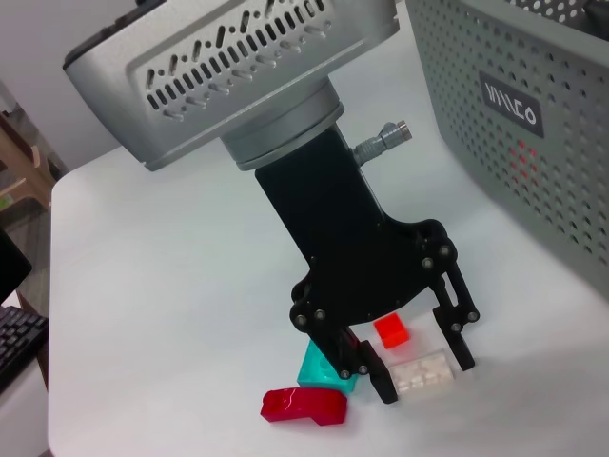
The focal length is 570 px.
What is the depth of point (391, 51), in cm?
61.1
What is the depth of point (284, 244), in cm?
44.3
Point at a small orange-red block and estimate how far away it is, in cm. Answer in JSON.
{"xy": [390, 329], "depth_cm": 33.3}
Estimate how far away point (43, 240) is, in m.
2.11
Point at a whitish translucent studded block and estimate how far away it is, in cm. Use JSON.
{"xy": [421, 372], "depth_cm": 31.8}
